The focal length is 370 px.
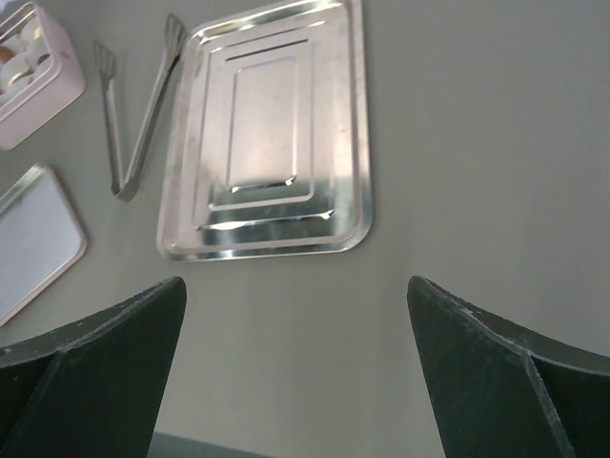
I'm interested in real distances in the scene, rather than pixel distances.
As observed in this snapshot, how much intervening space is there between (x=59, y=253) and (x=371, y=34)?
0.496 meters

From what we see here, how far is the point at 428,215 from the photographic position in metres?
0.363

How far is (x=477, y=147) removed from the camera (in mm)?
366

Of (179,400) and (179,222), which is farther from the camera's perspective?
(179,222)

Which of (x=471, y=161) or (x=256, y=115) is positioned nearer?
(x=471, y=161)

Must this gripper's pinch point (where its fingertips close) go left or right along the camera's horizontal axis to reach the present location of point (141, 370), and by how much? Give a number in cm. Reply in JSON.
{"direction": "left", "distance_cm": 4.4}

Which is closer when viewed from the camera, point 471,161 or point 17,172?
point 471,161

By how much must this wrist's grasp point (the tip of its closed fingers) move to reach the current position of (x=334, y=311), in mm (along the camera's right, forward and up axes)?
(32, 218, -58)

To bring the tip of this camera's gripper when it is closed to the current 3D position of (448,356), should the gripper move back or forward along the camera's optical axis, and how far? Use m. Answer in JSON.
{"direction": "back", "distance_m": 0.041}

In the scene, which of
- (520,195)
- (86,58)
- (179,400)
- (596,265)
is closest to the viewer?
(596,265)

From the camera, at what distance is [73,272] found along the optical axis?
49.0 cm

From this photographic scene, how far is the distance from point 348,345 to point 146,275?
0.259 meters

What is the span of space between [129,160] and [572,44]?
536 mm

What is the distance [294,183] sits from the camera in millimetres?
420

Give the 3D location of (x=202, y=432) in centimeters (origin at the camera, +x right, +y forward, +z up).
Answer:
(-10.4, 37.6, -20.4)

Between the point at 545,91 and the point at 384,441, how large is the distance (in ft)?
1.187

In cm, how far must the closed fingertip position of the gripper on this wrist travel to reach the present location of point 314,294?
23.3

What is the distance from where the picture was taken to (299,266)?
0.391 metres

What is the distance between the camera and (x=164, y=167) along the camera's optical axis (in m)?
0.489

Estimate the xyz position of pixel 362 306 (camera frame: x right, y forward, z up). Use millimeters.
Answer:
(56, 360, -72)

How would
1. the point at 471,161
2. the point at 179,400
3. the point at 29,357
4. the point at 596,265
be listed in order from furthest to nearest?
the point at 179,400
the point at 471,161
the point at 596,265
the point at 29,357

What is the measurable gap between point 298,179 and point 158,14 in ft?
1.297

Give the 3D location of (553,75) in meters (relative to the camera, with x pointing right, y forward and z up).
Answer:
(0.244, 0.362, 0.153)

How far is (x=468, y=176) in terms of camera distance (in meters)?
0.361

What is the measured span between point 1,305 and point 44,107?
0.303 m

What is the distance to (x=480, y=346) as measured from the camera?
0.088 m

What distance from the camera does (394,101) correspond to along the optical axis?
40.9 cm
